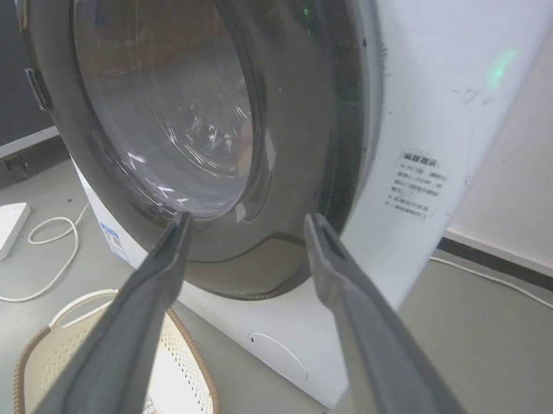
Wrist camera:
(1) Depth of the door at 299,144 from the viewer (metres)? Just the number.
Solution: 0.178
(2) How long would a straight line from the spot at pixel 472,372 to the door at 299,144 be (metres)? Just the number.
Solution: 0.651
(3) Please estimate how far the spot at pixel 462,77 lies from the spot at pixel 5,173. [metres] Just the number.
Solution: 1.498
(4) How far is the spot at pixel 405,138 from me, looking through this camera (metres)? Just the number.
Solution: 0.196
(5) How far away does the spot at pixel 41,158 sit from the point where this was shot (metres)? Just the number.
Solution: 1.119
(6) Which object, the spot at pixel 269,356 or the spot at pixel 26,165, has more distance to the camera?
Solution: spot at pixel 26,165
